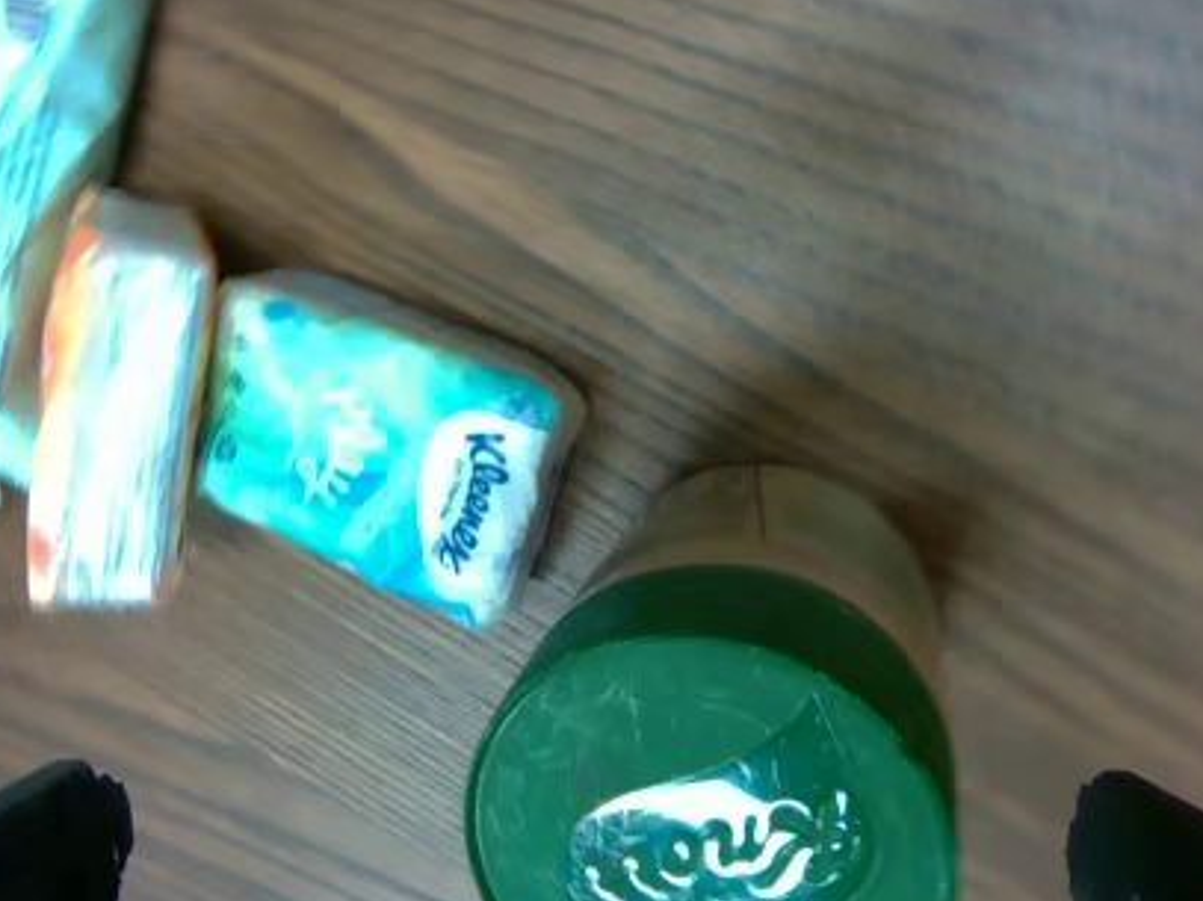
- Which way do you tap the teal packet at column 391, row 429, right or left in this view, to open the gap between it and the green cap at column 713, row 840?
= left
- After turning this image a quarter turn counterclockwise, is the teal packet at column 391, row 429 below or above the green cap at column 713, row 840?
= below
- With focus locked on the green cap at column 713, row 840, does the teal packet at column 391, row 429 sit behind the focus or in front of the focus?
= behind the focus
- Suppose a laser rangefinder on the camera measures both. Which reflection returns sooner, the teal packet at column 391, row 429 or the green cap at column 713, row 840?
= the green cap
